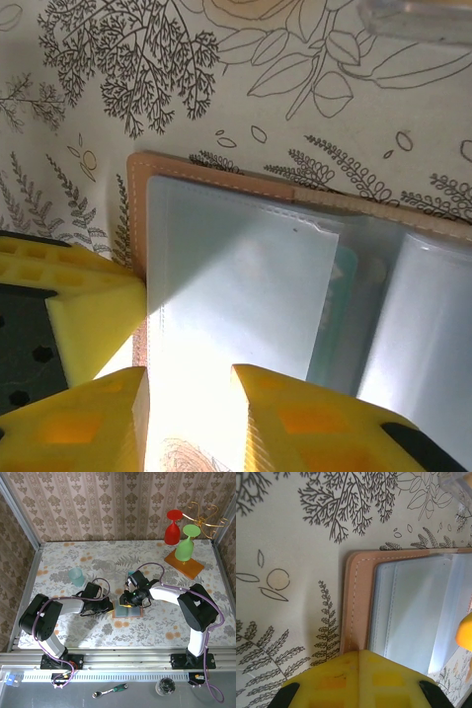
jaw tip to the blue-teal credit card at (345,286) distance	4 cm
